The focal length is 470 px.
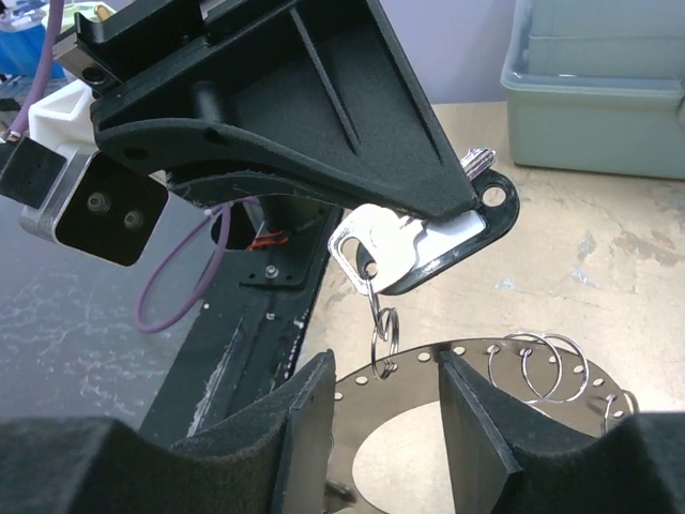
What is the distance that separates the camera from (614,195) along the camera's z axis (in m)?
0.47

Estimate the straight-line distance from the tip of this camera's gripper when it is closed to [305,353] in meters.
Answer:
0.28

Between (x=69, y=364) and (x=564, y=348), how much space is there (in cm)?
45.1

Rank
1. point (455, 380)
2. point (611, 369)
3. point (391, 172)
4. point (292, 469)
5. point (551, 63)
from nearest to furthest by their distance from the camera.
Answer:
point (292, 469)
point (455, 380)
point (391, 172)
point (611, 369)
point (551, 63)

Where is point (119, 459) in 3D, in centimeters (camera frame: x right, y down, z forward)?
(-1.7, 1.6, 3.7)

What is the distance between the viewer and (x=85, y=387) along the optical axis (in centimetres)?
44.1

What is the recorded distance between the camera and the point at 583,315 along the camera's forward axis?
0.38 metres

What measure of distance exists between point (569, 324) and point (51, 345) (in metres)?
0.49

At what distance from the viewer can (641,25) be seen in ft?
1.25

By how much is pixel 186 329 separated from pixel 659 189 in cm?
50.9

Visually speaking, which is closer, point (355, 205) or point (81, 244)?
point (355, 205)

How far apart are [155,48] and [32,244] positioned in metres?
0.56

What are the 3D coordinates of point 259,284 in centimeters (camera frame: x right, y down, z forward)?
(-8.2, 2.8, 47.8)

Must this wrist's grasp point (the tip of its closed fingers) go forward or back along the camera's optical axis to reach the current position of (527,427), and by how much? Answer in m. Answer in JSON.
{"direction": "back", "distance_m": 0.071}

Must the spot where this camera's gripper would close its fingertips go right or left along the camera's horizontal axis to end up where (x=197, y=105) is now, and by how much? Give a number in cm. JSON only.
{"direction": "left", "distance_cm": 5.9}

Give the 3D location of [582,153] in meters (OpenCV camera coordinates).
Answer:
(0.262, -0.113, 0.481)

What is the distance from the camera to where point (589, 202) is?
472mm

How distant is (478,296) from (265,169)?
0.31 m

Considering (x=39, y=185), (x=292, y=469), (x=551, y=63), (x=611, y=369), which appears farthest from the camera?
(x=551, y=63)

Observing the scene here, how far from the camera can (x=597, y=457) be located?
0.125 ft

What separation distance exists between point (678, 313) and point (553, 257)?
11.6 centimetres

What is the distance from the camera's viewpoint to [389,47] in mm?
131

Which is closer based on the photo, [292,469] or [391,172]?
[292,469]

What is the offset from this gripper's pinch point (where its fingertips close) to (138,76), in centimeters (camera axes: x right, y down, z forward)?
(-7.9, -8.6, 0.9)

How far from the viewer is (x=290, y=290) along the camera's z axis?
0.47 metres

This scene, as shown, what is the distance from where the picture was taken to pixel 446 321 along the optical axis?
41.1 cm

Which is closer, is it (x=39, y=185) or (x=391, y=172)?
(x=391, y=172)
